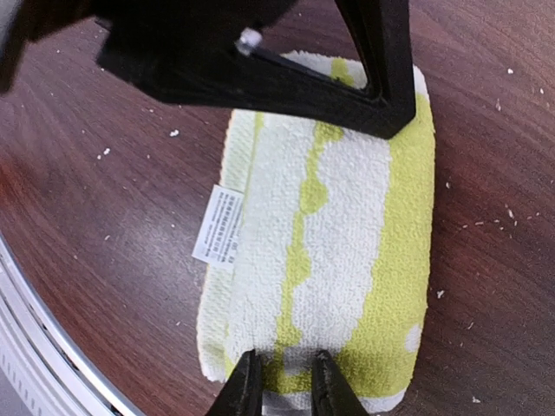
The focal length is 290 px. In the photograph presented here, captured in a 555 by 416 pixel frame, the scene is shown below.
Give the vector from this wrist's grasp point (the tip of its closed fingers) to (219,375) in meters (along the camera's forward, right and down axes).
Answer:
(0.018, -0.028, 0.018)

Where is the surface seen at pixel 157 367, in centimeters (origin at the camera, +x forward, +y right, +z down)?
(13.6, -6.9, 8.9)

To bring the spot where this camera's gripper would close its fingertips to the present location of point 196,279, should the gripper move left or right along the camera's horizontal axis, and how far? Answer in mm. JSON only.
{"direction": "left", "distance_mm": 43}

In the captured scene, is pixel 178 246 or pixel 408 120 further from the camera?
pixel 178 246

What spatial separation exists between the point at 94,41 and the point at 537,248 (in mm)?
315

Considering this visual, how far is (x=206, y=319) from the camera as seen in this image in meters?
0.115

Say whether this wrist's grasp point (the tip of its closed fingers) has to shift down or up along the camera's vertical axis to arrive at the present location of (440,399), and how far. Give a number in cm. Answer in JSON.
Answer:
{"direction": "down", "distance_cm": 3.7}

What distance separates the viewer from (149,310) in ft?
0.457

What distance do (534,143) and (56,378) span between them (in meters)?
0.344

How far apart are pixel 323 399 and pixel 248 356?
29mm

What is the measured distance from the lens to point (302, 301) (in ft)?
0.293

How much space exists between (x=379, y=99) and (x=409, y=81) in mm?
11

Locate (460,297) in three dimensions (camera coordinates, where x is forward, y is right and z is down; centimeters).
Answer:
(10.9, 7.9, 4.0)

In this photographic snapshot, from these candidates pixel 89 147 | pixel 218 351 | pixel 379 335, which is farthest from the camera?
pixel 89 147

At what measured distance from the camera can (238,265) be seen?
3.86 inches

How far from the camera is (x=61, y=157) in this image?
166mm

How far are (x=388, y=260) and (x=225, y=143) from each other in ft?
0.276

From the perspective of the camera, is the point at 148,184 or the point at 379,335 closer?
the point at 379,335

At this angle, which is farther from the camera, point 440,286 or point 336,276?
point 440,286

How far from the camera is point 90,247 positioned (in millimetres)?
152

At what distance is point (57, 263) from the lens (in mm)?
158

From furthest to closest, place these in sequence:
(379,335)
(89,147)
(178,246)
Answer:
(89,147) > (178,246) > (379,335)

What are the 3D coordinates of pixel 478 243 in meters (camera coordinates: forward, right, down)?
(0.110, 0.087, 0.016)

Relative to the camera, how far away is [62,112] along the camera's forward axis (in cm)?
17.1

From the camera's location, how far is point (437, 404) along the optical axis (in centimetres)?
10.5

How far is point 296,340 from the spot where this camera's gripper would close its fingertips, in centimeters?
1.3
